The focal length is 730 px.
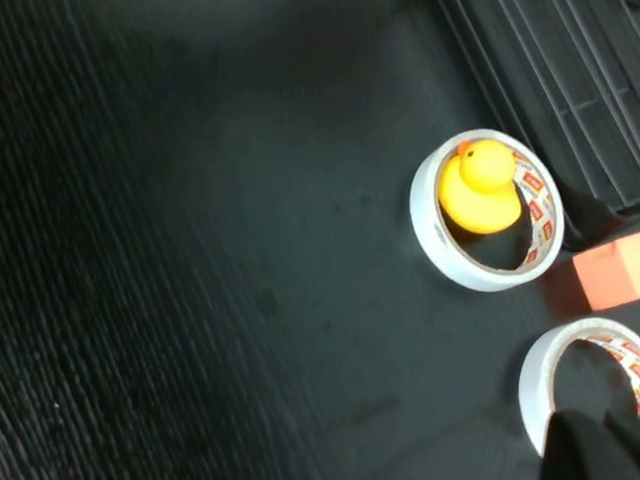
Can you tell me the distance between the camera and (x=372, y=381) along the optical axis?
1.232ft

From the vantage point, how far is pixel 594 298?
1.452ft

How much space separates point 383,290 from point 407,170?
0.243 ft

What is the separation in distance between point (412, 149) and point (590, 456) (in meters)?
0.339

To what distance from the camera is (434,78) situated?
17.62 inches

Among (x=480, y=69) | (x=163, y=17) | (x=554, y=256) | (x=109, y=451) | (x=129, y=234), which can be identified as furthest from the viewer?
(x=480, y=69)

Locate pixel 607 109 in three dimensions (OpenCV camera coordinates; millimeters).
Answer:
(177, -80, 462)

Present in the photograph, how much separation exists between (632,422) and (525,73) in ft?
1.233

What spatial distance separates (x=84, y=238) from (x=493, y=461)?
0.785 ft

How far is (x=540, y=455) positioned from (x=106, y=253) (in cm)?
25.4

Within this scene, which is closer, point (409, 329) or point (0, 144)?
point (0, 144)

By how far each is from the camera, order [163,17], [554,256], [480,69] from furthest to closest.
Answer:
[480,69]
[554,256]
[163,17]

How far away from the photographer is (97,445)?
0.314 m

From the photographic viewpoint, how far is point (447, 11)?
464 mm

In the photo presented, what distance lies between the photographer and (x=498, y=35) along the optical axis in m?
0.458

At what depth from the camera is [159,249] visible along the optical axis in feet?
1.146

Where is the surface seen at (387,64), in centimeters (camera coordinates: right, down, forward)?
(3.9, -10.2, 43.6)

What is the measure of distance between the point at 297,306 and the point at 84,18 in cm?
17.6

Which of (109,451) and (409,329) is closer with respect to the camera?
(109,451)

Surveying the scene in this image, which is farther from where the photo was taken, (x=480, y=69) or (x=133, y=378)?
(x=480, y=69)

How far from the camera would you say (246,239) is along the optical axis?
1.211ft

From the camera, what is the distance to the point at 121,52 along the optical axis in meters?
0.369

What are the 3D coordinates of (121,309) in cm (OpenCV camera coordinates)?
(-9.1, 3.2, 33.4)
